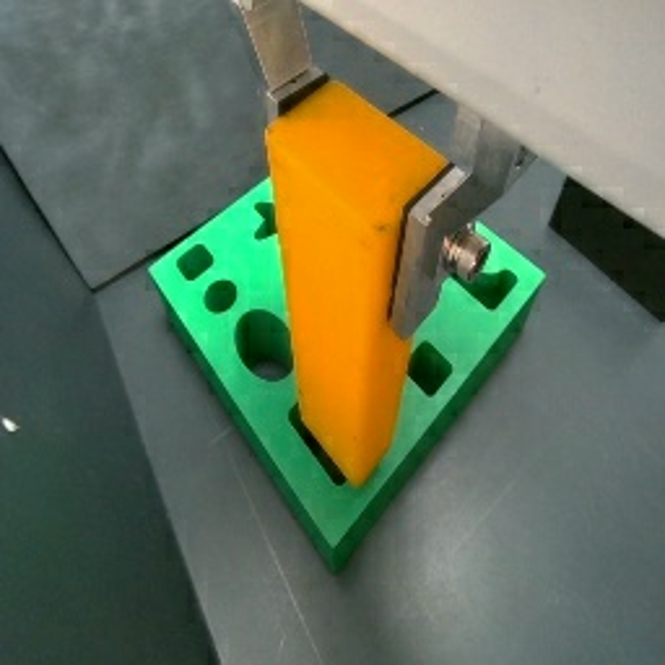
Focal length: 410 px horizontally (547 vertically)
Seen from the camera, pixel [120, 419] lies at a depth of 310 millimeters.
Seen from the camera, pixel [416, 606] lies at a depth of 260 millimeters.
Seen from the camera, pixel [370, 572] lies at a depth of 270 millimeters.
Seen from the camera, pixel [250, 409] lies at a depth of 274 millimeters.
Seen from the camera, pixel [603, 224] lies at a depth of 366 millimeters.
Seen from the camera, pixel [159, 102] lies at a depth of 402 millimeters.
